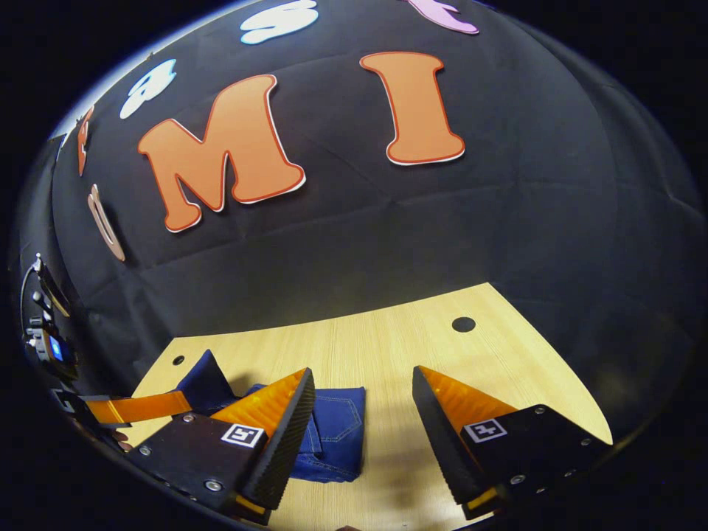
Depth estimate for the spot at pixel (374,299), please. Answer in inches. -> Approximately 24.0 in.
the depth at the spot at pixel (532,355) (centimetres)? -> 33.5 cm.
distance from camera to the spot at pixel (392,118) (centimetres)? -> The camera is 34.9 cm from the spot at pixel (392,118).
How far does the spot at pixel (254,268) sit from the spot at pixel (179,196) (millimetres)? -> Roughly 274 mm.
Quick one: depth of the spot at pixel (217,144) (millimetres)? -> About 350 mm from the camera.
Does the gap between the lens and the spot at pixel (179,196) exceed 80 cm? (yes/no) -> no
